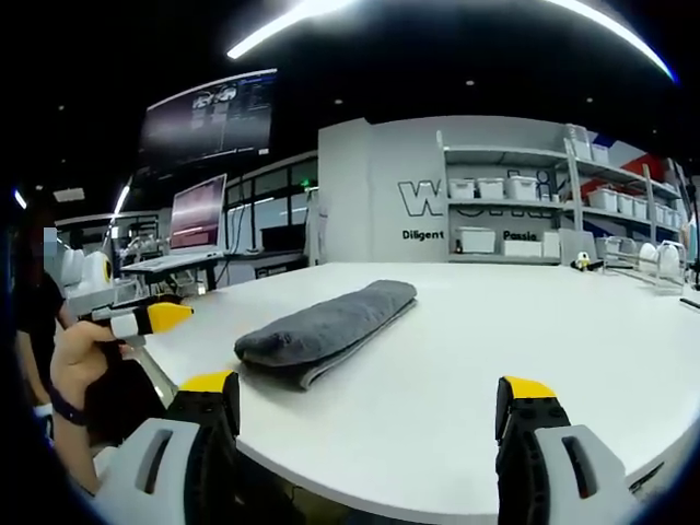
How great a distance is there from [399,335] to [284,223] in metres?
4.132

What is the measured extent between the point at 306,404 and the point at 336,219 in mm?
2960

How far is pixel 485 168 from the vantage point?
2392 mm

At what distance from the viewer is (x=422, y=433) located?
139 millimetres

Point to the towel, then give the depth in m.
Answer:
(328, 328), 0.246 m

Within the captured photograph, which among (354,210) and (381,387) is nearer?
(381,387)

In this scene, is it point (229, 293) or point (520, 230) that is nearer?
point (229, 293)

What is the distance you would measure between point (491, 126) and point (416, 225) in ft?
5.933

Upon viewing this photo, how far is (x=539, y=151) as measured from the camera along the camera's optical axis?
1.653 meters

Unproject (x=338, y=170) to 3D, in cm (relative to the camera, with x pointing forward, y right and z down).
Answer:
(288.4, -35.2, -141.0)

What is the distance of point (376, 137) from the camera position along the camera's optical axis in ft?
9.336

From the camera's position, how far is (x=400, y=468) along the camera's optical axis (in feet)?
0.355

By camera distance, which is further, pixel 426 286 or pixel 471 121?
pixel 471 121

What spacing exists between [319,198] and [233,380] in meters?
3.180

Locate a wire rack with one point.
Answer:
(662, 268)

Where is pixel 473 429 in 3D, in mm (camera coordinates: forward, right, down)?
(133, 83, 119)

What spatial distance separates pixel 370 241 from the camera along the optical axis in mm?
2961

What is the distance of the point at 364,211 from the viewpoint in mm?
2855

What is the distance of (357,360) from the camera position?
0.865ft
